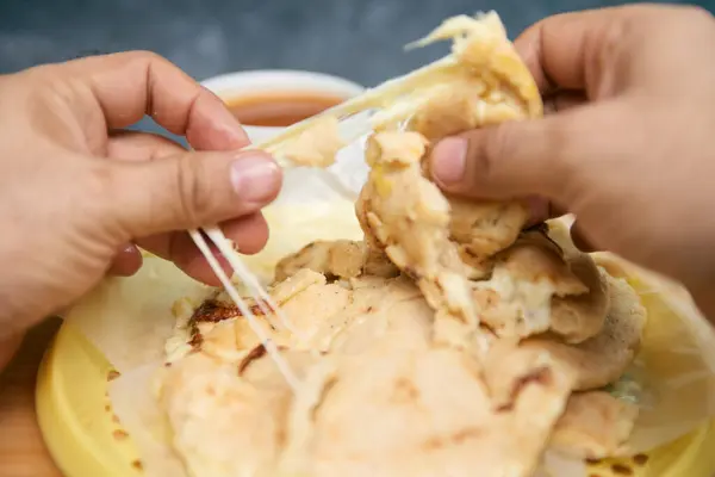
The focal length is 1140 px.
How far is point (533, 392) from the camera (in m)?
0.428
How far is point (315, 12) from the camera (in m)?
0.851
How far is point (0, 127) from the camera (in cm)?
45.1
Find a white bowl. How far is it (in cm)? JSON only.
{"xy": [302, 177], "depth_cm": 63.5}
